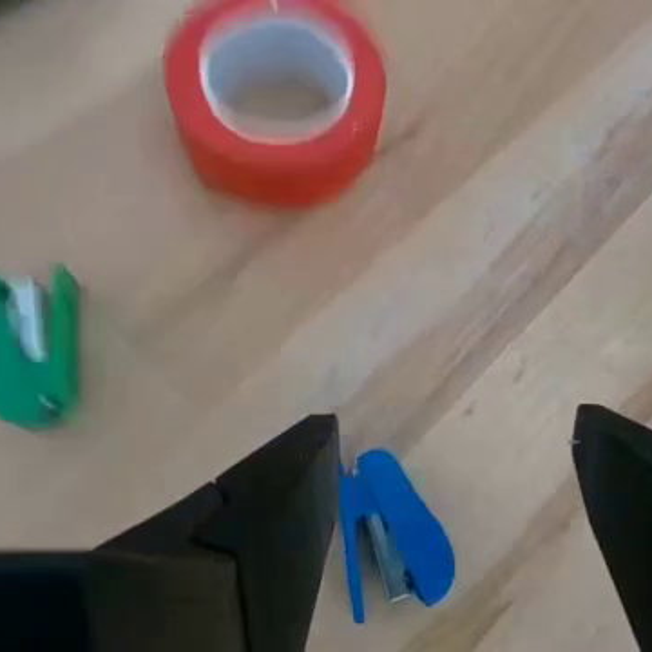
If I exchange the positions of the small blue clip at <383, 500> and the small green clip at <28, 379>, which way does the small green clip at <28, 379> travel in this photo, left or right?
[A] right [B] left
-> [A] right
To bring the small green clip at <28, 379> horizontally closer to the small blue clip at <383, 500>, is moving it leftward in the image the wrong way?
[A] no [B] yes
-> [B] yes
